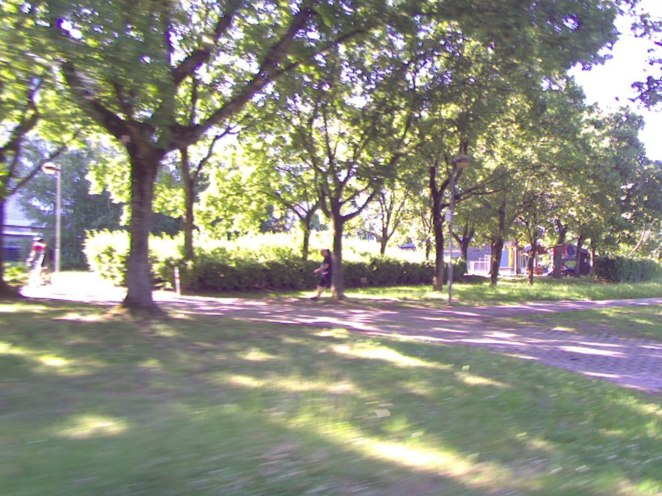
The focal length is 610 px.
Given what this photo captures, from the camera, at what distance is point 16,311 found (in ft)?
43.8

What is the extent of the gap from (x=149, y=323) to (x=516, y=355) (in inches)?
246

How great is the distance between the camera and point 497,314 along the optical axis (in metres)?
15.4

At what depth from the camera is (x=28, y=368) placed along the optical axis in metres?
6.92

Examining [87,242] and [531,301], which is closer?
[531,301]

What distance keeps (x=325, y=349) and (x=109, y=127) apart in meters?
5.87

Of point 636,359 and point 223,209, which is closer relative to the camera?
point 636,359

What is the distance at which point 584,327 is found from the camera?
13020 mm

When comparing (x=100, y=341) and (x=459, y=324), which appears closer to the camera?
(x=100, y=341)

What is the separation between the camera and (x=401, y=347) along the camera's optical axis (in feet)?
29.7

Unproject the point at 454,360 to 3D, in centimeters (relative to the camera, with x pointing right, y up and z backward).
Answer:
(164, -145, -799)

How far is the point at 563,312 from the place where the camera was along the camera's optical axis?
15956 millimetres

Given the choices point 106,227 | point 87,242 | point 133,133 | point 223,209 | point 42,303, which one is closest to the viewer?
point 133,133

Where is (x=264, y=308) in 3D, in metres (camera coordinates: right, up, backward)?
(-1.68, -1.49, -15.85)

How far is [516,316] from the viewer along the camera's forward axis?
15.1 m

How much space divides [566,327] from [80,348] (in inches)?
376

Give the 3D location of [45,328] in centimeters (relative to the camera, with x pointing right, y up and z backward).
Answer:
(-464, -129, -1041)

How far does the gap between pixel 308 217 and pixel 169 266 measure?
8249mm

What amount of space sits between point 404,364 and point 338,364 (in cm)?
81

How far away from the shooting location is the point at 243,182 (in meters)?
28.5

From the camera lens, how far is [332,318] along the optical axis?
14.0m

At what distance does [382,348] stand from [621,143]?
39.9 meters

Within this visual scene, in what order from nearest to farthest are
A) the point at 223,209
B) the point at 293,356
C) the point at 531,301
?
1. the point at 293,356
2. the point at 531,301
3. the point at 223,209
